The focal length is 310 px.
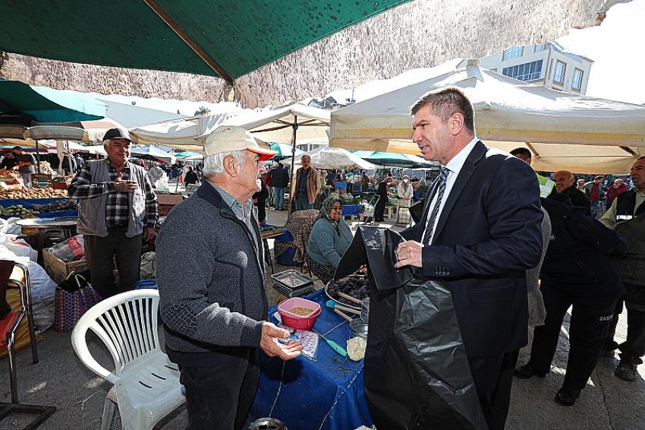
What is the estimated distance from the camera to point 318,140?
10180 millimetres

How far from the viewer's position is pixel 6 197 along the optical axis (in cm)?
710

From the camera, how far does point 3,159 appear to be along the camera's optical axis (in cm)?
1427

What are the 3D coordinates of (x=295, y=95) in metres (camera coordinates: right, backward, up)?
(-0.18, -2.13, 0.82)

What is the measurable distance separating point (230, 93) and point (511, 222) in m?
2.17

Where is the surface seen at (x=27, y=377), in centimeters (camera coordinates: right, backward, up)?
(-281, -297, -154)

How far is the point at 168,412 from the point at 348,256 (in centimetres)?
152

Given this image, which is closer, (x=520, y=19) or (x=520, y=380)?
(x=520, y=19)

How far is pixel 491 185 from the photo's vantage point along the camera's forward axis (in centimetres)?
156

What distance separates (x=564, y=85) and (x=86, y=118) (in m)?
68.2

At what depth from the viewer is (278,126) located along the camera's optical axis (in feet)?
26.3

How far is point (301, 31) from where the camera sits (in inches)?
72.9

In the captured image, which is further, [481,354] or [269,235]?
[269,235]

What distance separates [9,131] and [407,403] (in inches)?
300

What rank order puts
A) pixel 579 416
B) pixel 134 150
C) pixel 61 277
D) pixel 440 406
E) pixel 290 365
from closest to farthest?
pixel 440 406, pixel 290 365, pixel 579 416, pixel 61 277, pixel 134 150

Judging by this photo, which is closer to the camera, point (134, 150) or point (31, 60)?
point (31, 60)

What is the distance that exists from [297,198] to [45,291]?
6013 millimetres

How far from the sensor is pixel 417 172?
33938 millimetres

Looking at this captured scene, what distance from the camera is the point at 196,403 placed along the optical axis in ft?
5.48

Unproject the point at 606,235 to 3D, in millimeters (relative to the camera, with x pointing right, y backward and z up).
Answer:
(2337, -2559, -165)

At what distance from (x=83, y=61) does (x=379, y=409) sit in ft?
10.1

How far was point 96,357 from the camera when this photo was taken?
10.9 ft

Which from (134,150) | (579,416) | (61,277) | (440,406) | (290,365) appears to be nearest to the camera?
(440,406)
